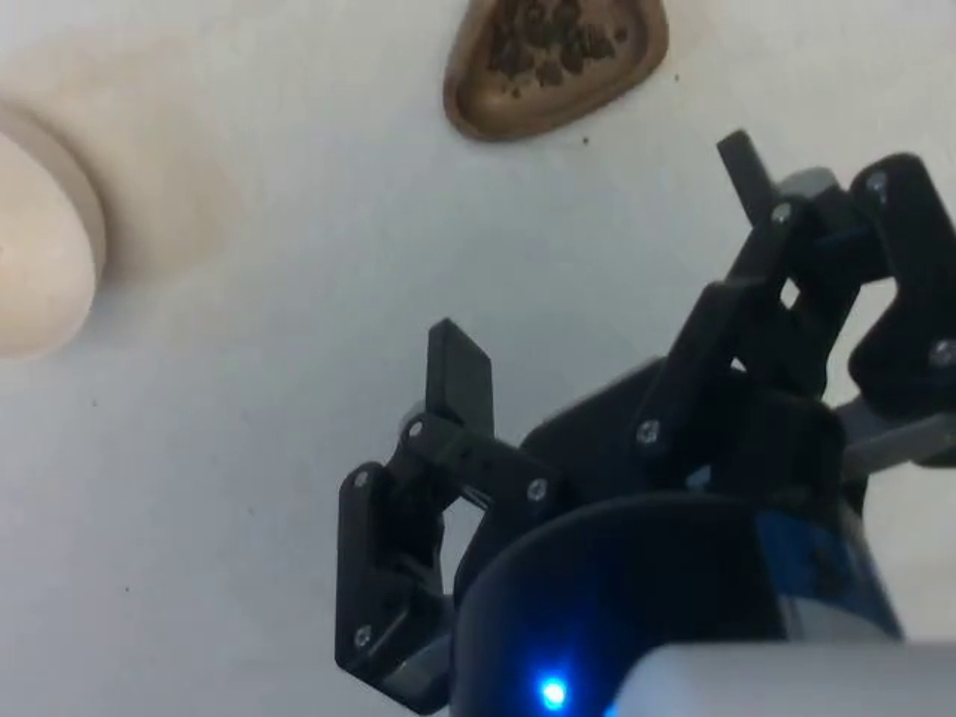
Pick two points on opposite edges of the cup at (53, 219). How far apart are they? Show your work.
Real size ≈ 9.4 cm
Opposite edges: (53, 136), (53, 350)
Apparent size = 350 - 136 = 214 px
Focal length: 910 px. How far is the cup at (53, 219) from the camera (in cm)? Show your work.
Depth = focal length · real size / apparent size = 910 · 9.4 / 214 = 40.0 cm
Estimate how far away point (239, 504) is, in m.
0.538
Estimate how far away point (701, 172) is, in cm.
40.7
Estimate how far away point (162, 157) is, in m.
0.419
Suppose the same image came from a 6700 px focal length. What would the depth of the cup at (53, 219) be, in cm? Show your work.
Depth = focal length · real size / apparent size = 6700 · 9.4 / 214 = 294.3 cm
